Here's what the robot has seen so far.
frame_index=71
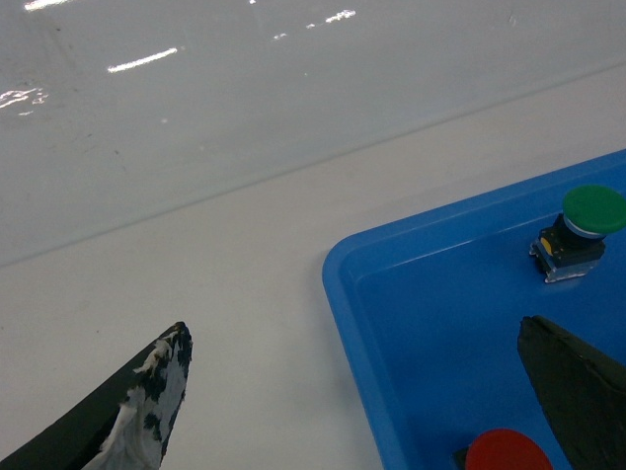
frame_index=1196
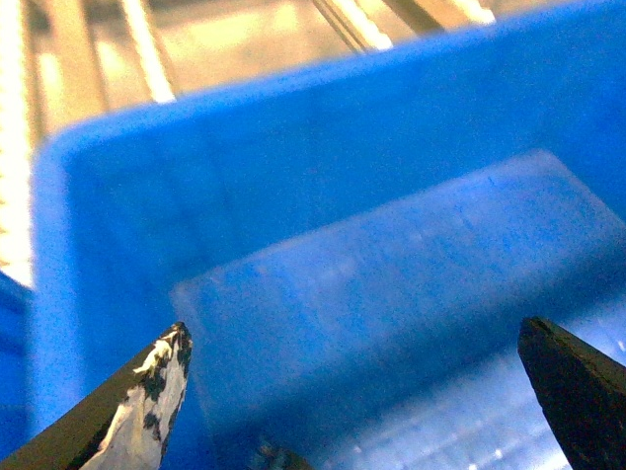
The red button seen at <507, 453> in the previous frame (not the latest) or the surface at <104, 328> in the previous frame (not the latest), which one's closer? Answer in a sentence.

Between the surface at <104, 328> in the previous frame (not the latest) and the red button seen at <507, 453> in the previous frame (not the latest), the one that comes first in depth is the red button seen at <507, 453> in the previous frame (not the latest).

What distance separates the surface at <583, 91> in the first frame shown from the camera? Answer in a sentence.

The depth of the surface at <583, 91> in the first frame shown is 43.2 cm.

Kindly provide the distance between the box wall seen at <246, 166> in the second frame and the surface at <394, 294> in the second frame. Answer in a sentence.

Going straight from the box wall seen at <246, 166> in the second frame to the surface at <394, 294> in the second frame covers 15.9 cm.

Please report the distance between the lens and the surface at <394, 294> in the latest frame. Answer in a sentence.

The distance from the camera to the surface at <394, 294> in the latest frame is 32.2 cm.

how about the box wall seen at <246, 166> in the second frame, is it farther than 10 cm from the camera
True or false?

true

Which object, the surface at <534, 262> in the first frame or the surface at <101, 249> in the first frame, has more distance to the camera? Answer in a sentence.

Comparing the surface at <534, 262> in the first frame with the surface at <101, 249> in the first frame, the object at greater depth is the surface at <101, 249> in the first frame.

